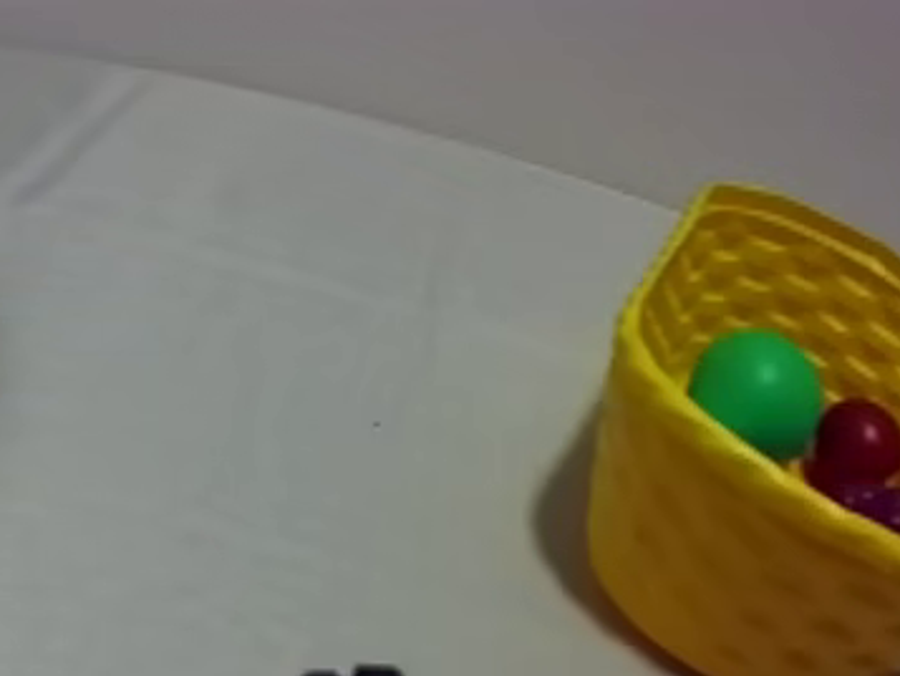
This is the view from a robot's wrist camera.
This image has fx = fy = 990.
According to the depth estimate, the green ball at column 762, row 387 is 400 mm from the camera.
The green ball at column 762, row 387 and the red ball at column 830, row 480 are 65 mm apart.
